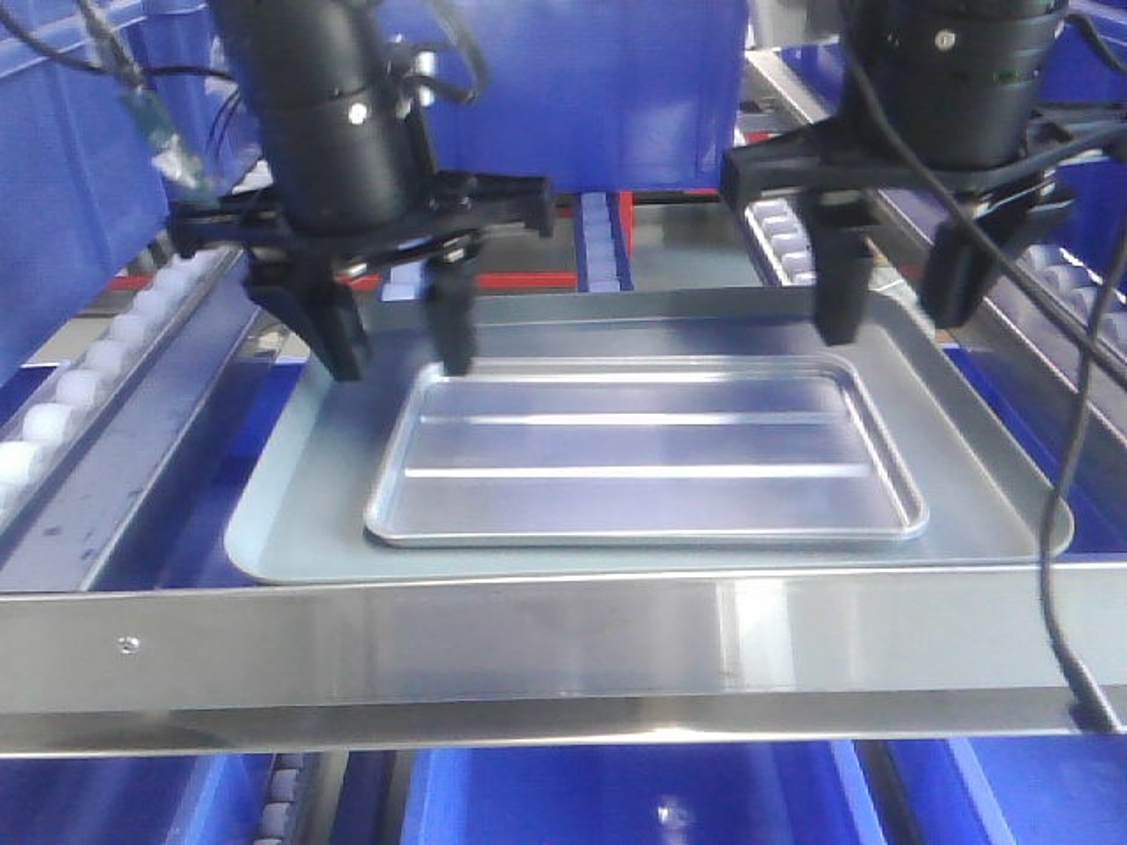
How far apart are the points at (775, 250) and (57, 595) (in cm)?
54.3
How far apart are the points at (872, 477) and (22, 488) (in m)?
0.42
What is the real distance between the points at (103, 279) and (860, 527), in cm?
53.2
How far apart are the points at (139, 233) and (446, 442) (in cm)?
39.7
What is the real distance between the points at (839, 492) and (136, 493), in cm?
30.9
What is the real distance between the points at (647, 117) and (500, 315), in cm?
28.9
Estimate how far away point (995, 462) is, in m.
0.40
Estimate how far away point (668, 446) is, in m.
0.40
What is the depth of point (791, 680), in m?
0.36
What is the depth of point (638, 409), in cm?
43.3
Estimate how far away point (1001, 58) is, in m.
0.28
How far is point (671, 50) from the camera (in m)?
0.70
